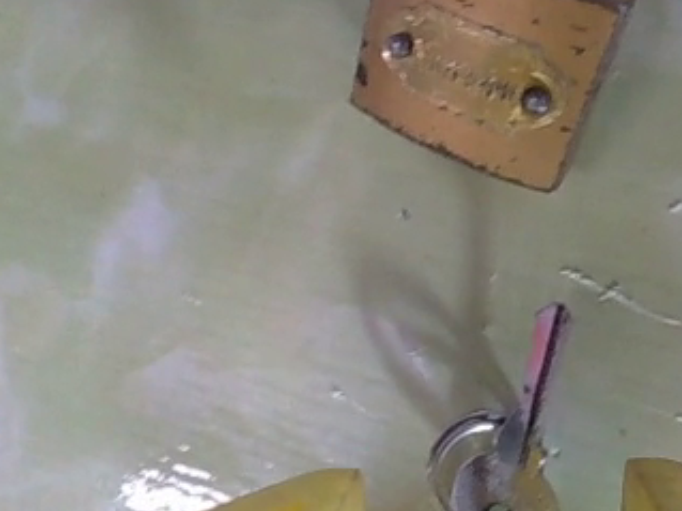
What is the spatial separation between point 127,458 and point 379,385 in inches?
1.60

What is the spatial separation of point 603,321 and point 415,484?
0.03m

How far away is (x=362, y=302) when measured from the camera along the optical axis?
0.12 metres

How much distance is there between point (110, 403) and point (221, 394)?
18 mm

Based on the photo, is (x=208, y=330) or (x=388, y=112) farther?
(x=208, y=330)

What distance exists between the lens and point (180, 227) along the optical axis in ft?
0.42

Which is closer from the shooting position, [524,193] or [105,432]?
[524,193]

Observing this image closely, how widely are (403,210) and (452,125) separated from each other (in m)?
0.02

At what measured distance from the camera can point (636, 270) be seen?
10.5 cm

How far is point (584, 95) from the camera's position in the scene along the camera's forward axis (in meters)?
0.09

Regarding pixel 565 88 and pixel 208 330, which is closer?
pixel 565 88

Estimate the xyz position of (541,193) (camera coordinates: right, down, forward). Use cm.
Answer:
(2.7, -0.8, 10.9)

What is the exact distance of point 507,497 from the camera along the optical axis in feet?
0.36

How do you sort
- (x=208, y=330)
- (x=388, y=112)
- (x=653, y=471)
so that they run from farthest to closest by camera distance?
(x=208, y=330)
(x=388, y=112)
(x=653, y=471)

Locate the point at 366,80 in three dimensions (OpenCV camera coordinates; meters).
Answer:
(0.003, -0.022, 0.105)

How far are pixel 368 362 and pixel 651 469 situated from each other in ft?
0.14

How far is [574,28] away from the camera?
0.09 meters

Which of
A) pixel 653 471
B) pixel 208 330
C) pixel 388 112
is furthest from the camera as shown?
pixel 208 330

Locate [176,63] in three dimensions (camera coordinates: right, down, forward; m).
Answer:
(-0.024, -0.029, 0.129)

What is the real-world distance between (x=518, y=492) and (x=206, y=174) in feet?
0.21

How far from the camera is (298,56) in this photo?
0.12m

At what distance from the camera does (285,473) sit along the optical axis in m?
0.12

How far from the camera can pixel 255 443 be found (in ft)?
0.41
